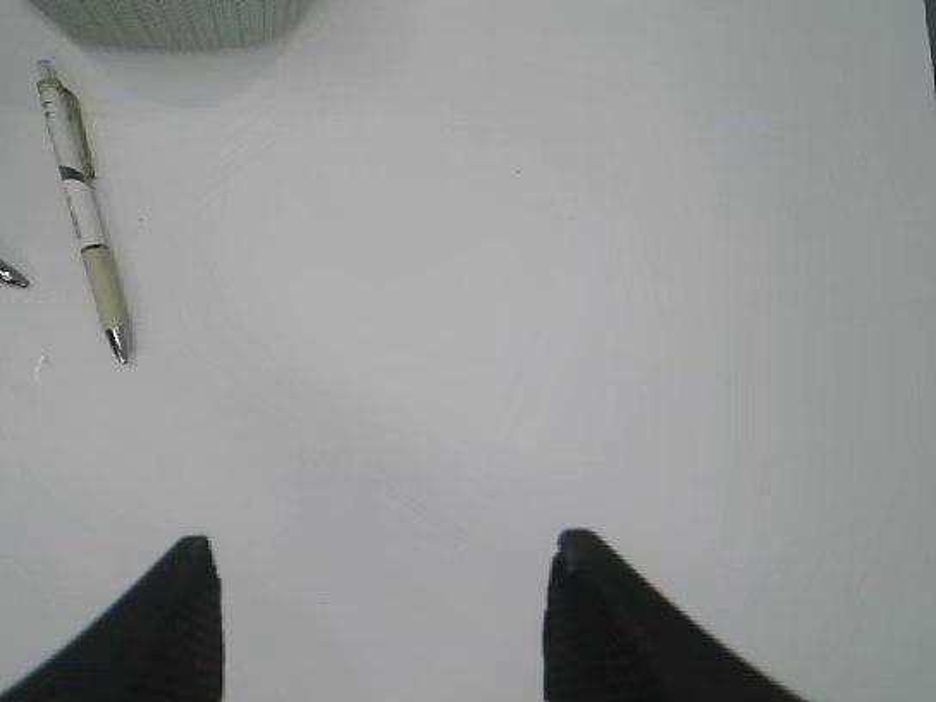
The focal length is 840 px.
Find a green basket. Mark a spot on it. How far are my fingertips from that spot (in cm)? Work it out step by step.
Where the fingertips would meet: at (381, 556), depth ≈ 12.1 cm
Green basket: at (141, 33), depth ≈ 38.8 cm
Ahead = object depth − fingertip depth = 38.8 − 12.1 = 26.7 cm
Right of the fingertips ≈ -11.2 cm
Down from the fingertips ≈ -18.3 cm
Total distance = √(ahead² + right² + down²) = √(26.7² + (-11.2)² + (-18.3)²) = 34.3 cm
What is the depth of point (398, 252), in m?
0.411
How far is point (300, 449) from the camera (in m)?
0.395
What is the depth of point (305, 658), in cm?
38.4
